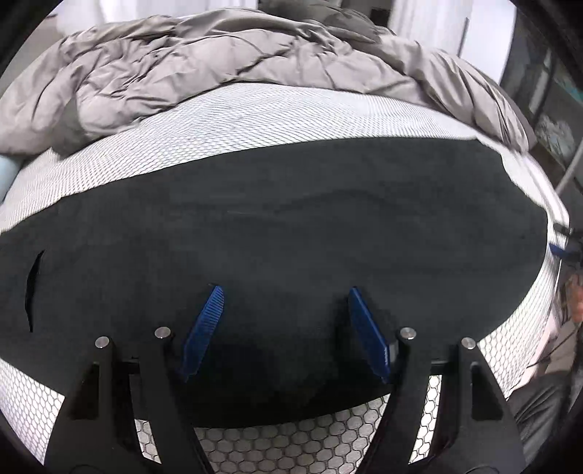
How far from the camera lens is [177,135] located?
37.8 cm

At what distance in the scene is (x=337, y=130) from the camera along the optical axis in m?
0.402

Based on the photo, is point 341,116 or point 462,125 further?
point 462,125

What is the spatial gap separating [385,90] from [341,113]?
12.97 inches

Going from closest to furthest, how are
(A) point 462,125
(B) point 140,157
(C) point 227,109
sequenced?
1. (B) point 140,157
2. (C) point 227,109
3. (A) point 462,125

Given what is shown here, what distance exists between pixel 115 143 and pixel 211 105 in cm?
25.2

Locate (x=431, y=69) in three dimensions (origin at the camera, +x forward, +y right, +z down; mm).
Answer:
(506, 528, -600)

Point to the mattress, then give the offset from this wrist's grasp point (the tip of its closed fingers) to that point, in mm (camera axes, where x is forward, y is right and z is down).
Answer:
(219, 135), offset (243, -123, -222)

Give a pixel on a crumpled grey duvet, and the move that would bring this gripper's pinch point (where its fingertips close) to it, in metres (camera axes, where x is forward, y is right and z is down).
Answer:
(204, 69), offset (0.340, -0.227, -0.501)

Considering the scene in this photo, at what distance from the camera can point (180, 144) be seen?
35.6 centimetres

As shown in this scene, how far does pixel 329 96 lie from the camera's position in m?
0.524

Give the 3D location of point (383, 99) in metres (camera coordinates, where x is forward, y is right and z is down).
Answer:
(0.578, 0.318, -0.443)

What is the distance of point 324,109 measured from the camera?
0.465m

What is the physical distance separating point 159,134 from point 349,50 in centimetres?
68.1

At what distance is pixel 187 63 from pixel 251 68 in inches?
7.90

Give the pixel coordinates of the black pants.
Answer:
[277,233]

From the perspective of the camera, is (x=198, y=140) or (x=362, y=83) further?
(x=362, y=83)

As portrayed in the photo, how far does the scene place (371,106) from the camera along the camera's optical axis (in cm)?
51.7

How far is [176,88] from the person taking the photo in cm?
44.5

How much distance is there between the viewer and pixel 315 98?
50.5cm
